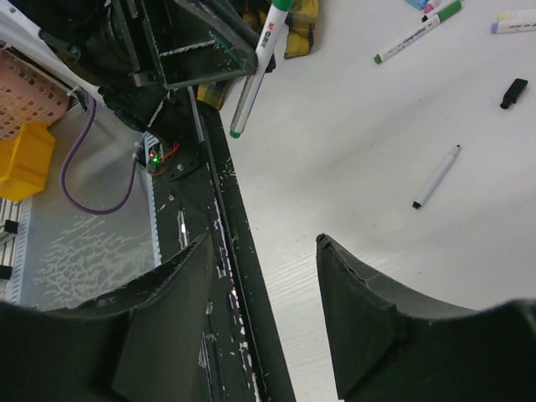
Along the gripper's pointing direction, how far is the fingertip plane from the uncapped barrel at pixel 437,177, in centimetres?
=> 16.4
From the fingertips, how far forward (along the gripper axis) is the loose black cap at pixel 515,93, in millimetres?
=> 228
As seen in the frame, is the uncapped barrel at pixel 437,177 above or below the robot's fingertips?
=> above
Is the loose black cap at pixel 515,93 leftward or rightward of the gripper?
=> right
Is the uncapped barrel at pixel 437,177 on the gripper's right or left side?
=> right
